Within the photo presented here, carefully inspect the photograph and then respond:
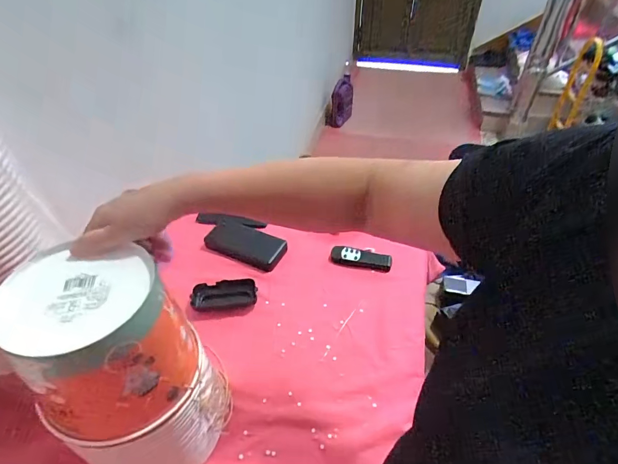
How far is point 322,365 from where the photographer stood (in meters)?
0.587

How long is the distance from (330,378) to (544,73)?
2.299m

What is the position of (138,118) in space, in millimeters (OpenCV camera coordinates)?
(-185, -123, 419)

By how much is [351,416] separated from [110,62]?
20.04 inches

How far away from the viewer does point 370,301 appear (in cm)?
66.8

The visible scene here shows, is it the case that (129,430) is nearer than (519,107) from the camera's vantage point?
Yes

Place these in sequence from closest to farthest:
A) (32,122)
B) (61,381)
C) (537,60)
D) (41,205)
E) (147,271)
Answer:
(61,381) < (147,271) < (41,205) < (32,122) < (537,60)

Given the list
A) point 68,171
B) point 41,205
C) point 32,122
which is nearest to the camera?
point 41,205

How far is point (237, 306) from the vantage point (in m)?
0.656

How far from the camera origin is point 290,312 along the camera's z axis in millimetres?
655

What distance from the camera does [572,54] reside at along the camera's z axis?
2130mm

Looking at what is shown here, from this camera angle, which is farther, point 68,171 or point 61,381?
point 68,171

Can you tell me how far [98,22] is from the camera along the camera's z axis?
32.3 cm

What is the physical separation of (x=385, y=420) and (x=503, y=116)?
213.8 centimetres

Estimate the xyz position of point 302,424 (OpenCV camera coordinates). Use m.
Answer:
(-0.009, 0.262, 0.528)

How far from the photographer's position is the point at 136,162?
48.4 centimetres

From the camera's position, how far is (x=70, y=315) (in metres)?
0.326

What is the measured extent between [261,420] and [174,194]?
34.4 centimetres

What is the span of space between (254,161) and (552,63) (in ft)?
7.669

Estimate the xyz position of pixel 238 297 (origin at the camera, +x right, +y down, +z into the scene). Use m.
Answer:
(-0.120, 0.112, 0.662)

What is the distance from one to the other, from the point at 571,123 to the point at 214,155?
2.100 m

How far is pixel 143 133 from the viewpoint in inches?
17.29

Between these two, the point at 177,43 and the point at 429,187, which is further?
the point at 429,187
